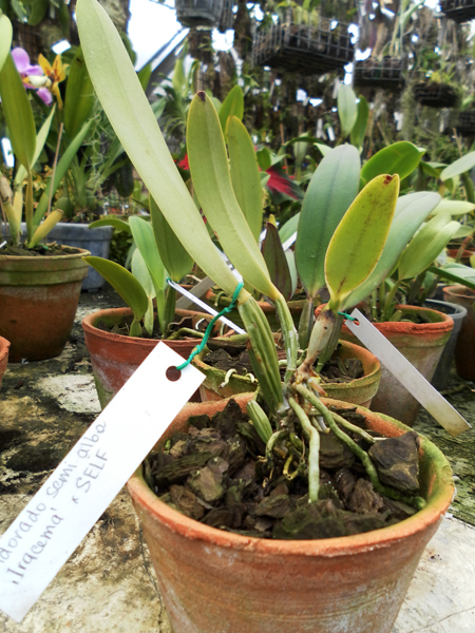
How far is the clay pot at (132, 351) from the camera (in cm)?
47.7
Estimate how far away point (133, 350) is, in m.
0.415
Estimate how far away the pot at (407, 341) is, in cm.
55.8
